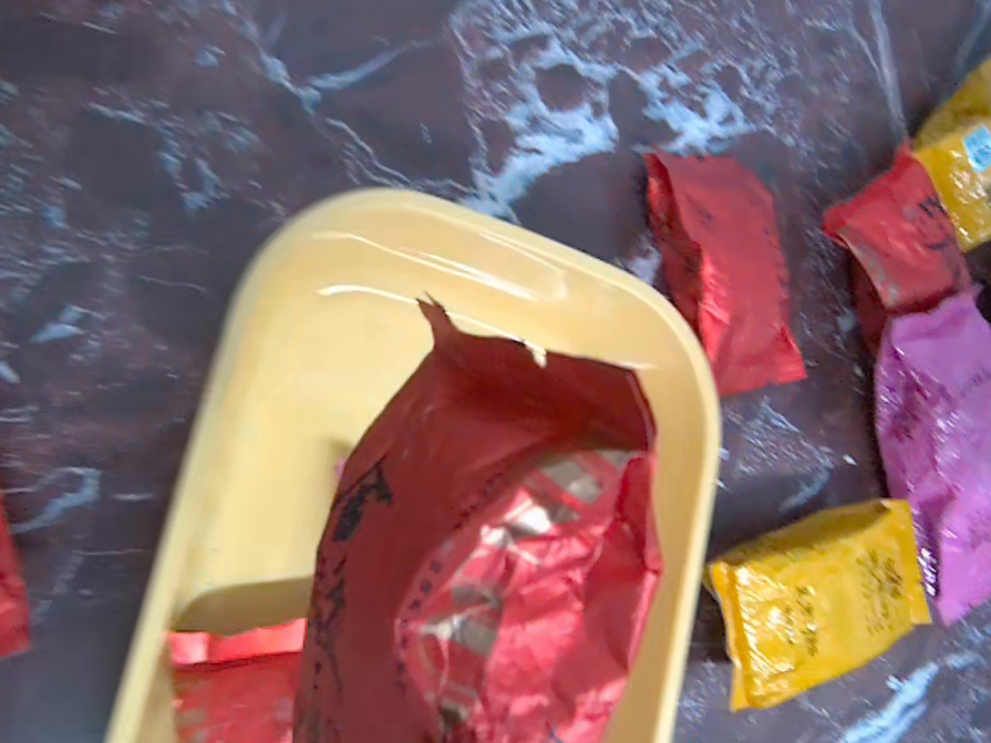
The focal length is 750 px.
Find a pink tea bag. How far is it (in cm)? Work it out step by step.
Pixel: (941, 391)
Endpoints: (922, 312), (984, 599)
Size in pixels = sqrt((984 - 922)^2 + (599 - 312)^2) = 294 px
Real size: about 13.7 cm
Depth = focal length * real size / size in pixels = 750 * 13.7 / 294 = 34.9 cm
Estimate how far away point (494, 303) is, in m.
0.28
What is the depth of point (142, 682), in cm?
19.0
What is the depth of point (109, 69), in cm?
26.0
